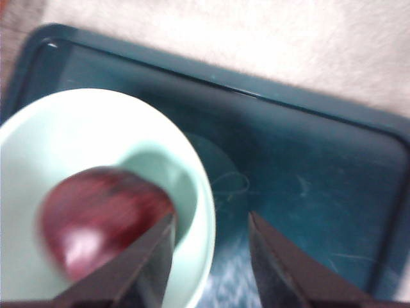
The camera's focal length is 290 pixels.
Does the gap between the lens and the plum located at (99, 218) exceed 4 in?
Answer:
Yes
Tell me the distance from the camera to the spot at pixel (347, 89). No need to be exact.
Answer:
Measured from the camera, the spot at pixel (347, 89) is 6 in away.
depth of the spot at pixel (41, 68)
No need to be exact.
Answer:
Looking through the camera, the spot at pixel (41, 68) is about 8 in away.
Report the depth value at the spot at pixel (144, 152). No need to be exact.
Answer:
The depth of the spot at pixel (144, 152) is 6 in.
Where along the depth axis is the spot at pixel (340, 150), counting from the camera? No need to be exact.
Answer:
In this image, the depth of the spot at pixel (340, 150) is roughly 6 in.
